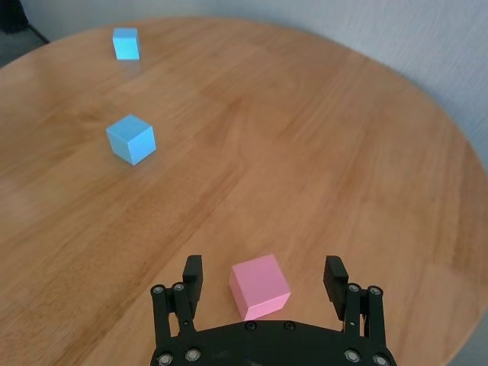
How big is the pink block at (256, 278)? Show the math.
True size ≈ 3.7 cm
Opposite edges: (250, 260), (269, 313)
Apparent size = √((269 − 250)² + (313 − 260)²) = 56 px
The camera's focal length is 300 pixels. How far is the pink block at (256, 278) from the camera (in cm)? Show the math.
Distance = focal length × true size ÷ apparent size = 300 × 3.7 ÷ 56 = 19.8 cm
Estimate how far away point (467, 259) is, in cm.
25.7
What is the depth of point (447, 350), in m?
0.207
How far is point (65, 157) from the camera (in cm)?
29.2
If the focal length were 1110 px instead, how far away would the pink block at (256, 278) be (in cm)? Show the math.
Distance = focal length × true size ÷ apparent size = 1110 × 3.7 ÷ 56 = 73.3 cm
